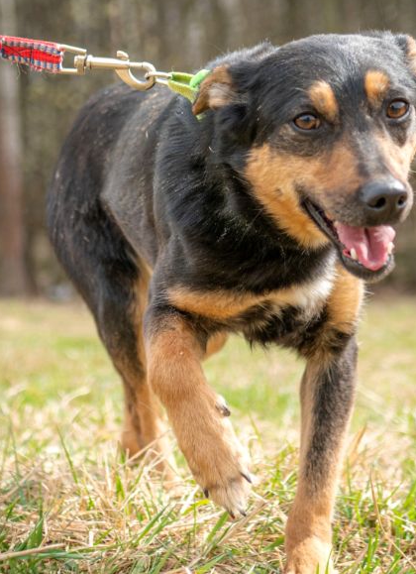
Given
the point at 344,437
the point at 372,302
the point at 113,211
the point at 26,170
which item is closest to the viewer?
the point at 344,437

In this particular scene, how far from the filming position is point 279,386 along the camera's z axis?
5.75 m

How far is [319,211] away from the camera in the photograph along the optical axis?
2805mm

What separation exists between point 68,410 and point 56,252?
90 cm

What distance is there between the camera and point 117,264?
402 centimetres

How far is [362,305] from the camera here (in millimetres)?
3202

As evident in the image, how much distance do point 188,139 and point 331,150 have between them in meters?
0.71

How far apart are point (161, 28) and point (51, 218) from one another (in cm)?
1047

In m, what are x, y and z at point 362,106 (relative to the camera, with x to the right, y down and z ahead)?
(0.52, -0.60, 2.78)

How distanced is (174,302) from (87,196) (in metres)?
1.35

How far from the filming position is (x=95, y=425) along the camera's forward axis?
14.4 ft

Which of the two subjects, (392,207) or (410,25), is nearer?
(392,207)

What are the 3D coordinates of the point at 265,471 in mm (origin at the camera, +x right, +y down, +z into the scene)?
(235, 747, 3362)

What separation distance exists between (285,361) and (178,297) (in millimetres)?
4017

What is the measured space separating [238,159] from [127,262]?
121 cm

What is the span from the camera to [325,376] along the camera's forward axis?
3.08 meters

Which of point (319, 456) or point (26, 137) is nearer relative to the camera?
point (319, 456)

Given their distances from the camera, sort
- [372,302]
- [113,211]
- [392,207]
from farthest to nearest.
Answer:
[372,302] > [113,211] > [392,207]

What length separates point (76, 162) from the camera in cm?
428

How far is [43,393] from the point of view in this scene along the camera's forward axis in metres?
5.26

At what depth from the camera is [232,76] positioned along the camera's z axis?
10.0ft

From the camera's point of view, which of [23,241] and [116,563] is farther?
[23,241]

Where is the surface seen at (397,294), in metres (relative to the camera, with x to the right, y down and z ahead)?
(3.12, 0.13, 13.60)
